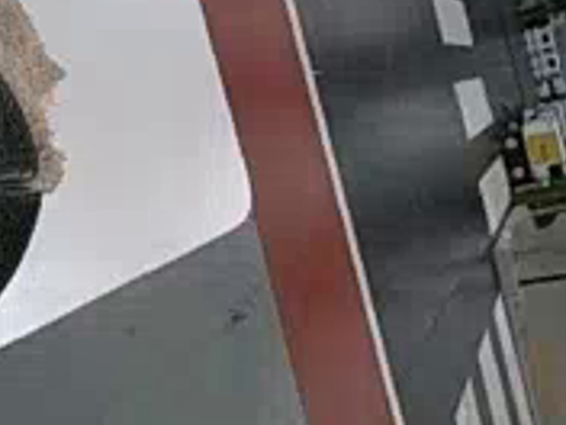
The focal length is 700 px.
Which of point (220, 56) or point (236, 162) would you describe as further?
point (220, 56)

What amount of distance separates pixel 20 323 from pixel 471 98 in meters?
7.259

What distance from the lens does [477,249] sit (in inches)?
230.82

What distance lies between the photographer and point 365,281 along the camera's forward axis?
338.0cm

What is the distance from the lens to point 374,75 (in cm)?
427.3

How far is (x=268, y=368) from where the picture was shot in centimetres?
235.5

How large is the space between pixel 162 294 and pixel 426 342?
2.467 m

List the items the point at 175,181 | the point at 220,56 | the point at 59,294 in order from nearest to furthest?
1. the point at 59,294
2. the point at 175,181
3. the point at 220,56

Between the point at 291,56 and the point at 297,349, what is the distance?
1322 millimetres

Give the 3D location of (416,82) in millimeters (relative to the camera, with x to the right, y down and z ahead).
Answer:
(999, -980, 5220)

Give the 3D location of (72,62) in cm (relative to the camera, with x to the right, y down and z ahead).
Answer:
(-14.9, -10.6, 48.7)

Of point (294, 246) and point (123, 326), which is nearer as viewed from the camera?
point (123, 326)

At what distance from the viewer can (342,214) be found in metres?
3.304

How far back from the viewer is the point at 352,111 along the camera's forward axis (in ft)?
12.287

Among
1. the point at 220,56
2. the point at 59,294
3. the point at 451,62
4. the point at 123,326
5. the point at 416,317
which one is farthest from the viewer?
the point at 451,62

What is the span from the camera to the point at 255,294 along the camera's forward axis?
238.7cm

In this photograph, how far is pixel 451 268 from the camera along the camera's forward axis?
4.959 m

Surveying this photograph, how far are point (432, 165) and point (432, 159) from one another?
71 mm

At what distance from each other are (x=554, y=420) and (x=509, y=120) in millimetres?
4003

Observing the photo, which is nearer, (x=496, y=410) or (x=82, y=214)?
(x=82, y=214)

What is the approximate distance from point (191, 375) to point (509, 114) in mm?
8539

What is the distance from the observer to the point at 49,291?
1.406 feet

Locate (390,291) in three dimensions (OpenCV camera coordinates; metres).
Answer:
(0.559, 0.408, 3.674)
